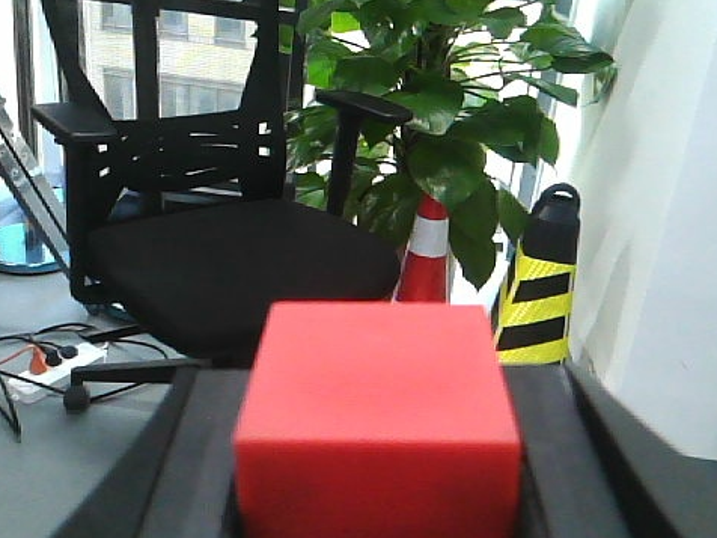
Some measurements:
In this photo, of the bright-red magnetic block at [377, 442] and point [225, 178], the one closer to the camera is the bright-red magnetic block at [377, 442].
In this photo, of point [439, 62] and point [669, 64], the one closer to the camera is point [669, 64].
In this photo, of point [320, 55] and point [634, 338], the one closer to the camera is point [634, 338].
